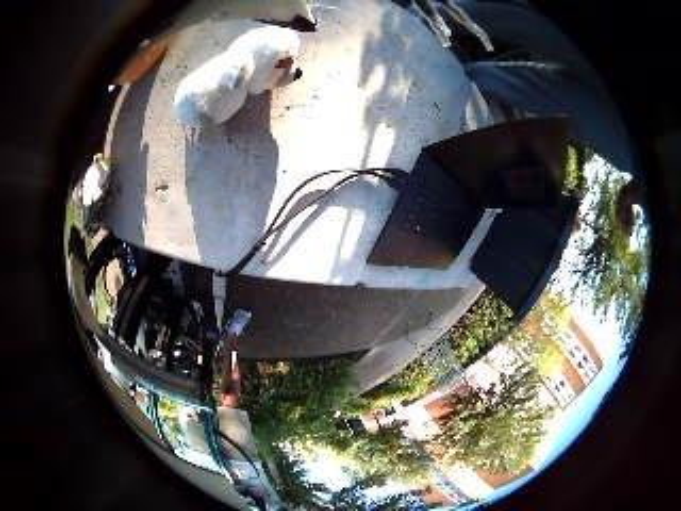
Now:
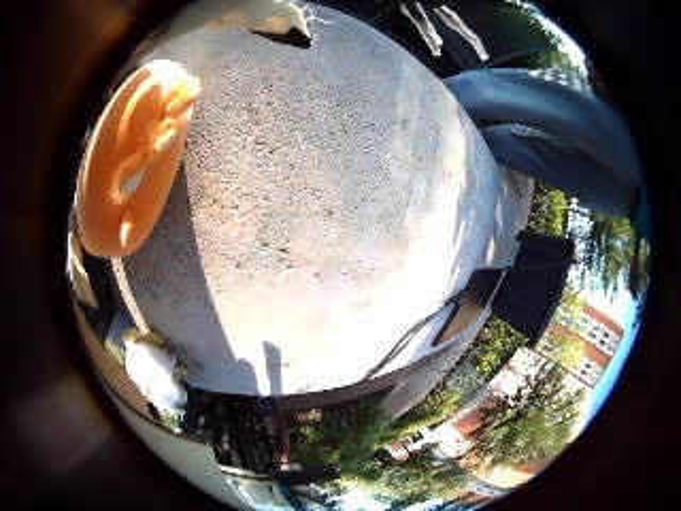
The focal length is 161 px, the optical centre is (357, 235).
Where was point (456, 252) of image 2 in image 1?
[373, 97]
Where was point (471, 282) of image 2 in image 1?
[416, 166]
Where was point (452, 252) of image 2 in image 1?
[363, 93]
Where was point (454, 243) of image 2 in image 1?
[366, 83]
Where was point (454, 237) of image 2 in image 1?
[364, 76]
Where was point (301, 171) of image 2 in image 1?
out of view
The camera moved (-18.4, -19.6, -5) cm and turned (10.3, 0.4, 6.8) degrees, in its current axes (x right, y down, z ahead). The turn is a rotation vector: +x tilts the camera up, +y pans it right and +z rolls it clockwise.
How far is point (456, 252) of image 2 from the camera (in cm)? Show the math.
Same point in image 1: (373, 97)
Lens distortion: too large to triangulate
Depth by eye: about 27.0 cm
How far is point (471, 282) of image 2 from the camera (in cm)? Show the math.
Same point in image 1: (416, 166)
Lens distortion: too large to triangulate
Depth by eye: about 32.8 cm
